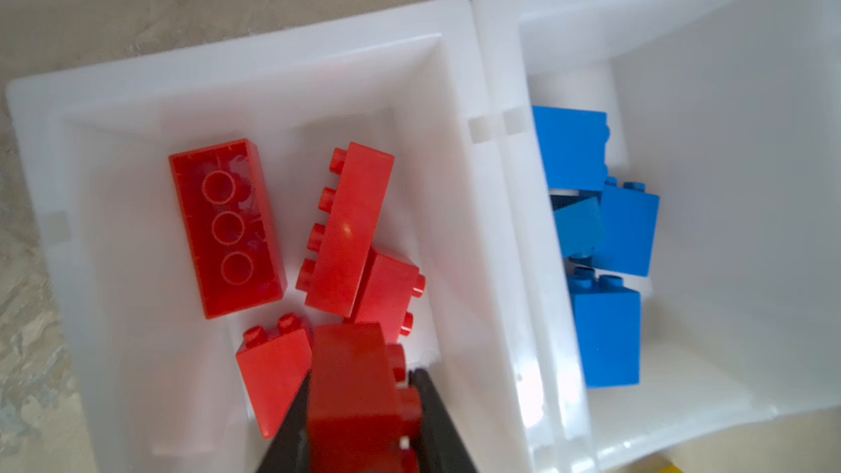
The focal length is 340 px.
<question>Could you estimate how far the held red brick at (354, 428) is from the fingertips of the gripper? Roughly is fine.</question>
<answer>3 cm</answer>
